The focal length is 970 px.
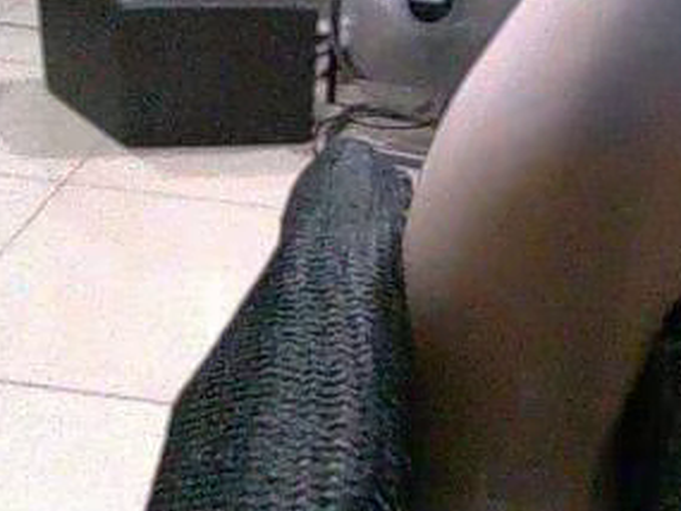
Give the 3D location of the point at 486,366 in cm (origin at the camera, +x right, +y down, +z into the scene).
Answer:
(1.1, 0.8, 7.2)

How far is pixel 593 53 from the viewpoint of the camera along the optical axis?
0.197 ft

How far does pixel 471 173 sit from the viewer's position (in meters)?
0.068

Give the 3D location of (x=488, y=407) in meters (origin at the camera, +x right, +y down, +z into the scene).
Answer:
(0.011, 0.011, 0.073)

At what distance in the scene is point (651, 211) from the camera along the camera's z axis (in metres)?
0.062

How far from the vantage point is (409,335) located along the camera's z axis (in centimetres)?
7.2

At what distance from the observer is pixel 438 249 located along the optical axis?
7.1 centimetres

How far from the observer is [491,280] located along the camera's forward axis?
69 mm

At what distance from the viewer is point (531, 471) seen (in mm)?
75

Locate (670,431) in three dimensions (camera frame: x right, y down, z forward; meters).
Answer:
(0.023, 0.012, 0.067)

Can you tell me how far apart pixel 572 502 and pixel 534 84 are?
1.31 inches

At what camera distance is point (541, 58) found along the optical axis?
6.3cm

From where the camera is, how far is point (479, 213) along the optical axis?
0.067 metres
